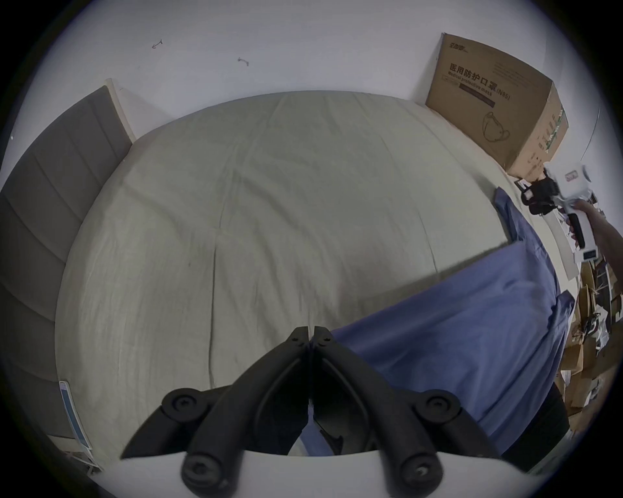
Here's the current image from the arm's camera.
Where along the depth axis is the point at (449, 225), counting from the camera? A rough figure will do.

Roughly 23 centimetres

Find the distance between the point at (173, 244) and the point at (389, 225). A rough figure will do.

Roughly 29 centimetres

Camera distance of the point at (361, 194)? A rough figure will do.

Roughly 25 centimetres

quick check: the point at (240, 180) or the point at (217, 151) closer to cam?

The point at (240, 180)

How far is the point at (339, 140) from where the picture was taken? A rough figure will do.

Roughly 33 centimetres

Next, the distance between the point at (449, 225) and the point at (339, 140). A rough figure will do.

Roughly 26 centimetres

